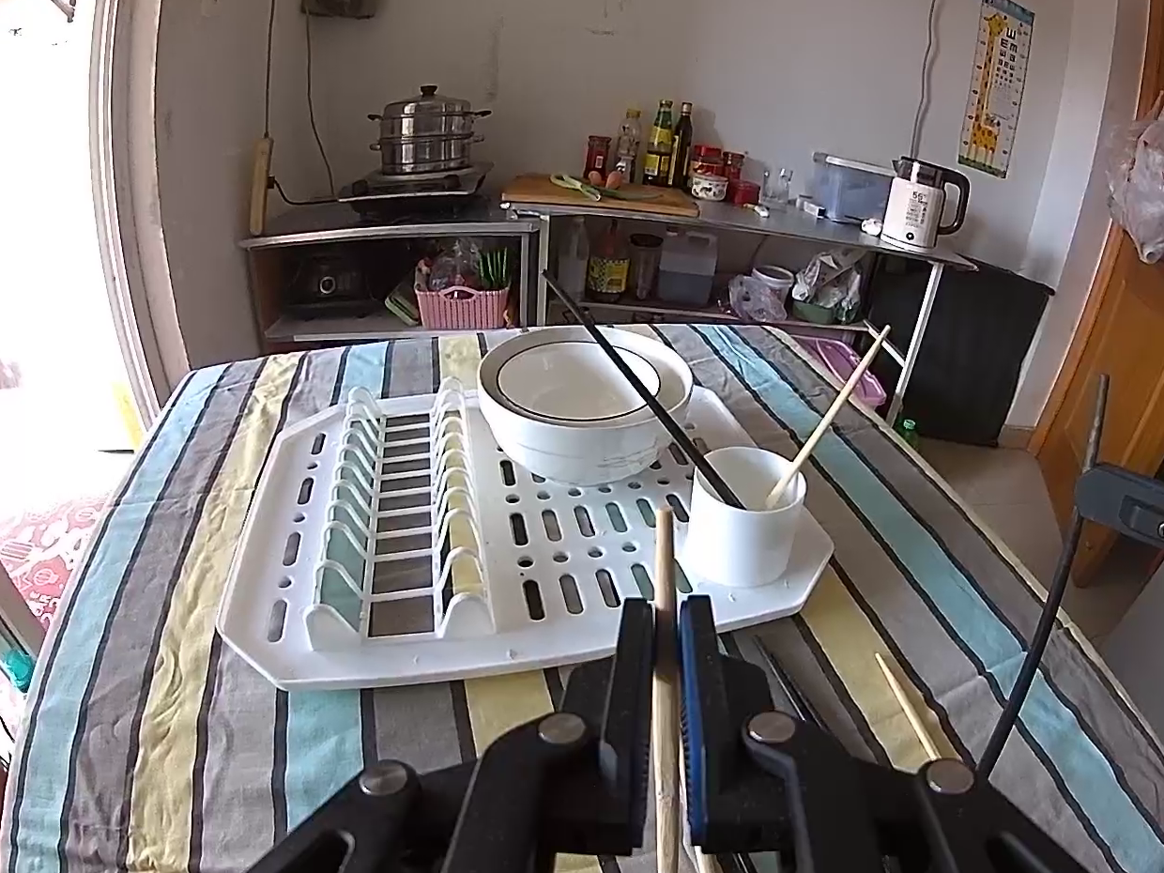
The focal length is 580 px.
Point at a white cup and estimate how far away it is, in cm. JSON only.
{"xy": [730, 545], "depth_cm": 33.2}
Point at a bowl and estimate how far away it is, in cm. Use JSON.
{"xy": [548, 435], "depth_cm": 35.4}
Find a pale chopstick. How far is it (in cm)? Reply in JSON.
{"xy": [773, 494], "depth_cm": 35.2}
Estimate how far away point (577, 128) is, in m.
1.432
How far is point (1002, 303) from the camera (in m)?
1.689
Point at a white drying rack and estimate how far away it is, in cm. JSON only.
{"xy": [397, 549], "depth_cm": 34.5}
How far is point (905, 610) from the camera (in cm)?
36.2
